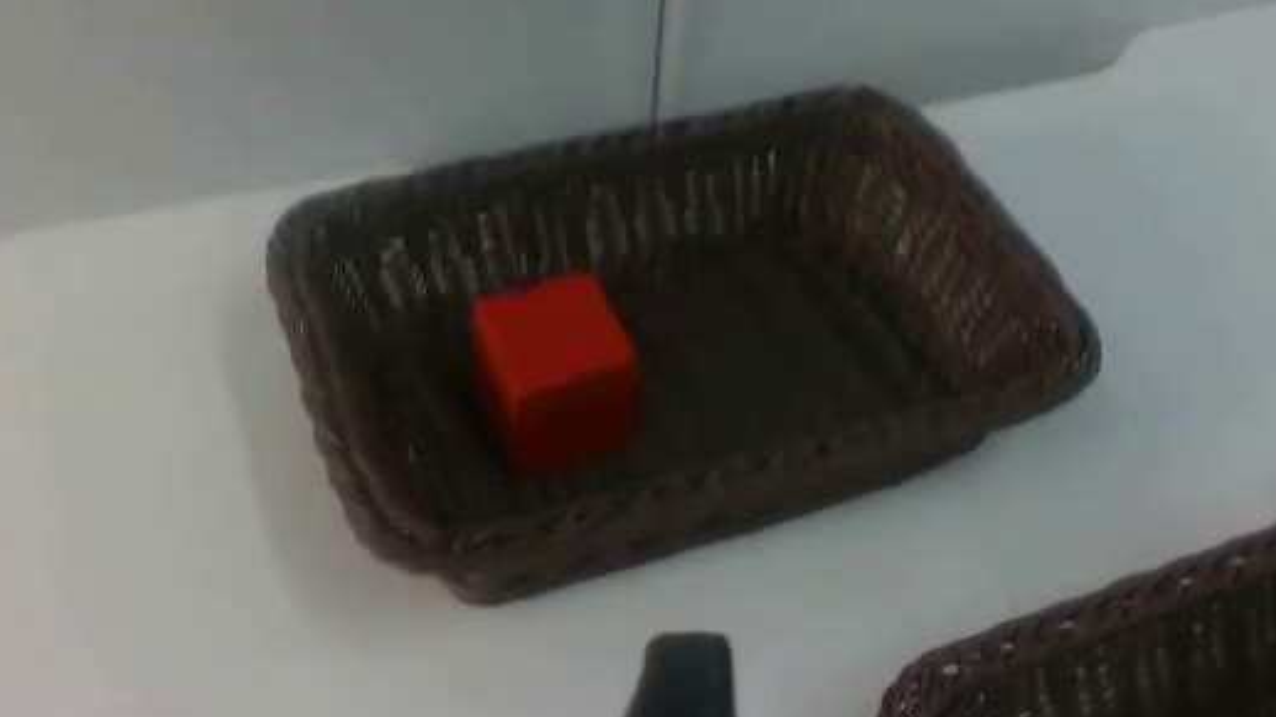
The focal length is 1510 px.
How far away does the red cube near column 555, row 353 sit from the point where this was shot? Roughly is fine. 56 centimeters
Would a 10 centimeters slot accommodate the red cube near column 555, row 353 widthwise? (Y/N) Y
